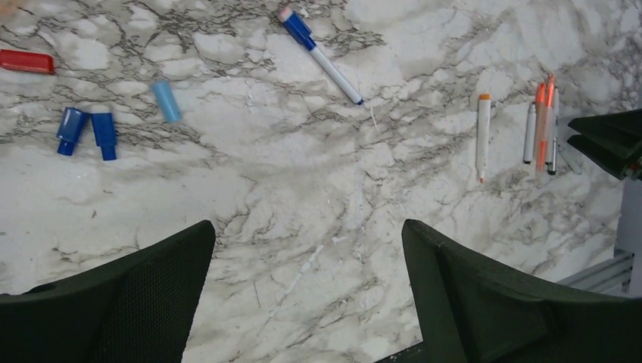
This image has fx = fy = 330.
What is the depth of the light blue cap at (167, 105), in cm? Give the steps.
True size ≈ 3.2 cm
Endpoints: (158, 81), (174, 122)
Apparent size = √((174 − 158)² + (122 − 81)²) = 44 px
Depth = focal length × true size / apparent size = 330 × 3.2 / 44 = 24.0 cm
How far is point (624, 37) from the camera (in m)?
0.524
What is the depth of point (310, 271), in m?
0.345
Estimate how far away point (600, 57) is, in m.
0.506
